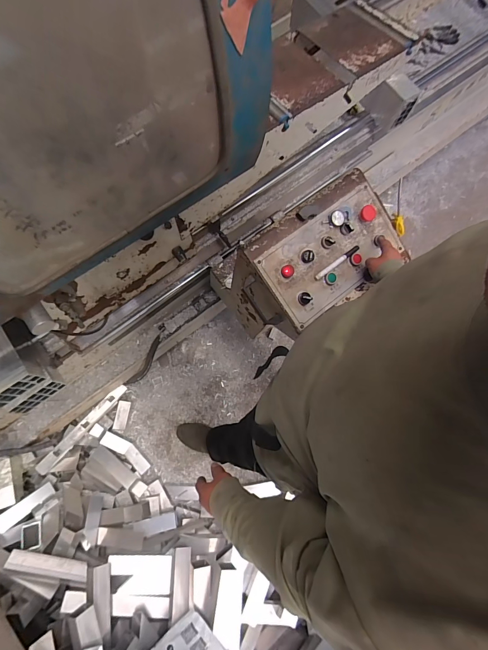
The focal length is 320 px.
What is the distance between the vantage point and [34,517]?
1086mm

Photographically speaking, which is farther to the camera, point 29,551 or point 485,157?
point 485,157

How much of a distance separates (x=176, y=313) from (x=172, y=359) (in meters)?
0.261

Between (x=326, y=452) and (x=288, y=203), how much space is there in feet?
3.531

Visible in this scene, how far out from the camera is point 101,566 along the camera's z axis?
98.0 centimetres

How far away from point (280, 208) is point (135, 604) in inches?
55.58

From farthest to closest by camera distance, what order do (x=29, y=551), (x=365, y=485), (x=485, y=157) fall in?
1. (x=485, y=157)
2. (x=29, y=551)
3. (x=365, y=485)

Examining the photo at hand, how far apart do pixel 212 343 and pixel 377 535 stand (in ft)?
4.260

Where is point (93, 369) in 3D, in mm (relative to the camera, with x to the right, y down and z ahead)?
(-587, 173, 1232)

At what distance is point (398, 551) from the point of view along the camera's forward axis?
0.191 meters

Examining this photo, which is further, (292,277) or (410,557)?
(292,277)

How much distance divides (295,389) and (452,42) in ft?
6.428

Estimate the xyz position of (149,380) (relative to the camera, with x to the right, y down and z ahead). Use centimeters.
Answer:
(-42.7, 25.0, 142.5)

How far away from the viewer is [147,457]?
4.360ft

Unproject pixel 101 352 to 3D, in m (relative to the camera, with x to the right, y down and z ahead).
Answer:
(-0.550, 0.107, 1.218)

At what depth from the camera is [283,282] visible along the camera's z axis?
73.3 cm

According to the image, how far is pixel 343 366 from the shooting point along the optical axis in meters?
0.310

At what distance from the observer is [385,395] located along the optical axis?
0.759ft

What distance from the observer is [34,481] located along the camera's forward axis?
1.204 m

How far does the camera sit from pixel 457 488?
17.5 centimetres

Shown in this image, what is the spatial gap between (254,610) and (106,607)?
0.463 metres

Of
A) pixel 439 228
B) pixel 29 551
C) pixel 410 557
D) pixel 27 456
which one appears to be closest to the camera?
pixel 410 557
